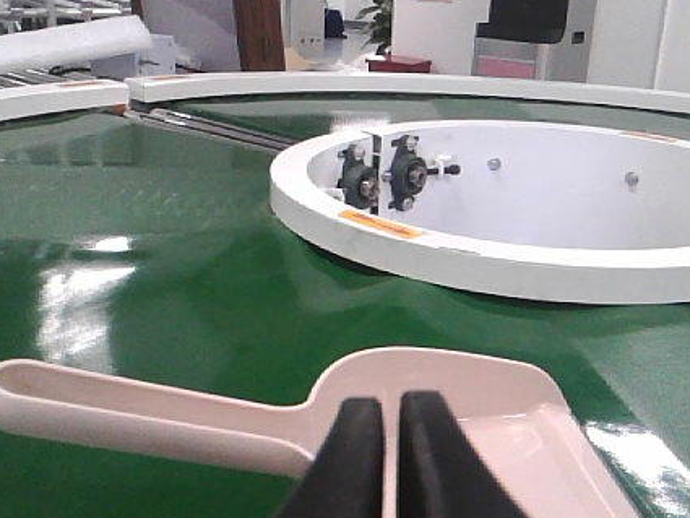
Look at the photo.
Let me know the depth of the spot at pixel column 31, row 419. Give it in m.

about 0.296 m

how far away is the dustpan @ column 515, row 414 from the camera in this shot
Give it in m.

about 0.456 m

please estimate depth for the green conveyor @ column 133, row 249
Give it in m.

about 0.716 m

